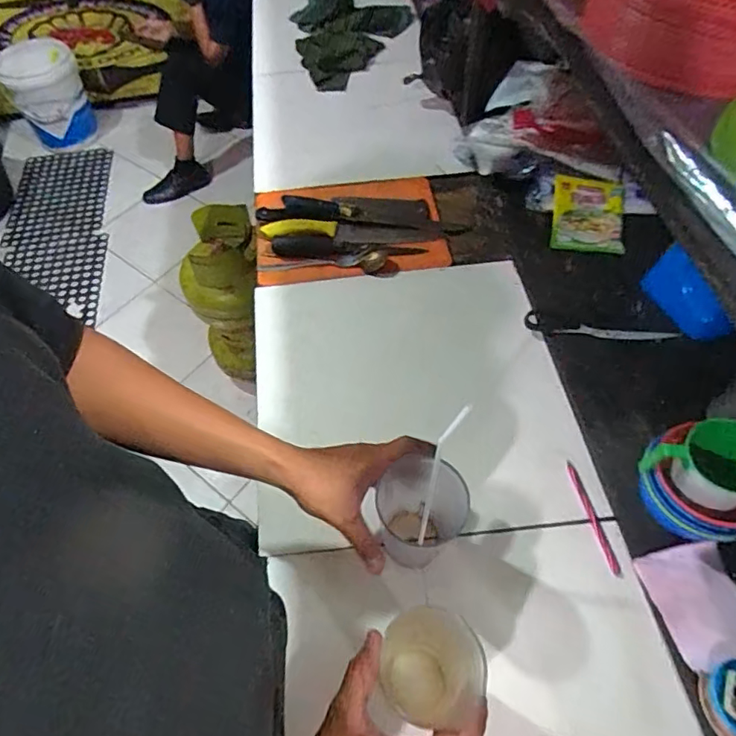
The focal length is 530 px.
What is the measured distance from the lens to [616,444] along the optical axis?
0.661 metres

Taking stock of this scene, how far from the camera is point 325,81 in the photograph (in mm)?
1175

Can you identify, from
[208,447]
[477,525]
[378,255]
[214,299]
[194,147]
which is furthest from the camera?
[194,147]

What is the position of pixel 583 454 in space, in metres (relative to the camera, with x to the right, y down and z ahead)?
(0.260, 0.103, 0.663)

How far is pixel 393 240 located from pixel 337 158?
0.430 metres

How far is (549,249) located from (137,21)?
2.387m

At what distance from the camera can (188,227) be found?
2420mm

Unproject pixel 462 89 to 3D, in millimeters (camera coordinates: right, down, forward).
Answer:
(181, -537, 1014)

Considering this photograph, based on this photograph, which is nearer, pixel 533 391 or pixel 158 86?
pixel 533 391

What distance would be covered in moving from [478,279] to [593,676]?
1.677 ft

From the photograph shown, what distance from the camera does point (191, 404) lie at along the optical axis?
0.458 metres

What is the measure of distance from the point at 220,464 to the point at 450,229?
595 mm

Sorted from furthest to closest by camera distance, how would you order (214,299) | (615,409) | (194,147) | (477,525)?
(194,147)
(214,299)
(615,409)
(477,525)

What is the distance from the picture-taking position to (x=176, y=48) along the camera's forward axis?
2289 mm

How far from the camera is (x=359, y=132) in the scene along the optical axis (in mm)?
1149

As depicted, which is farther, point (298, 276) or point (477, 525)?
point (298, 276)

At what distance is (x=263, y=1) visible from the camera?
1466mm

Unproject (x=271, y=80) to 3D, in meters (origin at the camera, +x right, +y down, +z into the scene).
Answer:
(-0.230, -0.682, 1.229)

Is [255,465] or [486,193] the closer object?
[255,465]

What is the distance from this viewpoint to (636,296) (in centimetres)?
77.9

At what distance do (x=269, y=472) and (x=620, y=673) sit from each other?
1.273 feet

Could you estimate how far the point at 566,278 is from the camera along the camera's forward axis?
81.8cm

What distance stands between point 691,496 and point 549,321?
12.14 inches
